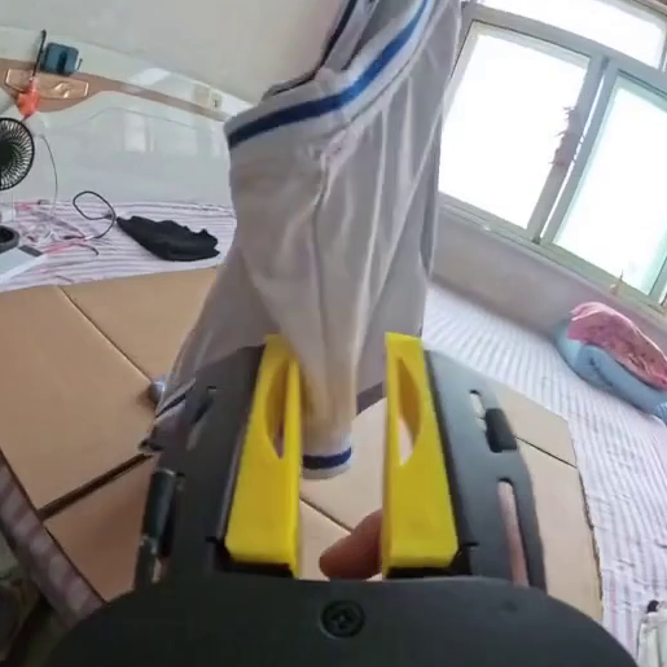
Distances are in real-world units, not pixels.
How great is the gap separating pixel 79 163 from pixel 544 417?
6.513 ft

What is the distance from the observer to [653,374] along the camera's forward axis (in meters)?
1.541

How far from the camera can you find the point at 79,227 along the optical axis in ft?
3.587

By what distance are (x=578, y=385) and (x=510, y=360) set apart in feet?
1.462

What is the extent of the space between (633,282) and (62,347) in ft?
10.600

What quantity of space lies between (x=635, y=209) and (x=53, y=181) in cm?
349.7

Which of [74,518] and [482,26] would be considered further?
[482,26]

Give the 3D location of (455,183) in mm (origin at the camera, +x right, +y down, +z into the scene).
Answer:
(971, -1201, 2675)

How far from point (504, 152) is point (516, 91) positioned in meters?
0.518

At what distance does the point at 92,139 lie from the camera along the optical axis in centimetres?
118.6

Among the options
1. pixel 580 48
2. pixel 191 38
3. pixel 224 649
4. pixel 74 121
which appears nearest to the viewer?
pixel 224 649

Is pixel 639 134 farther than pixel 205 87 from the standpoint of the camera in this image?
Yes

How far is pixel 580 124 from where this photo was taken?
6.700ft

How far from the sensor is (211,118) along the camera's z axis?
66.16 inches

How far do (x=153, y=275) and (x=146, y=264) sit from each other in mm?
129

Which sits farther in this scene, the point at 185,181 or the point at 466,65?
the point at 466,65

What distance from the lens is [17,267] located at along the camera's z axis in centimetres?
73.2

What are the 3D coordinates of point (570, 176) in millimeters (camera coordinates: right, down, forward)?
(1741, -1159, 2205)

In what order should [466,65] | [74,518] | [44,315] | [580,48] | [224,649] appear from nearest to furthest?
[224,649]
[74,518]
[44,315]
[580,48]
[466,65]

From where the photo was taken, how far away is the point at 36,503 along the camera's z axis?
1.066ft

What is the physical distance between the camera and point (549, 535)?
0.569 meters

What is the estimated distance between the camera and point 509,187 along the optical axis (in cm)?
247.1

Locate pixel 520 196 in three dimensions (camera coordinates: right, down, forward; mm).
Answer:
(1418, -1049, 2451)
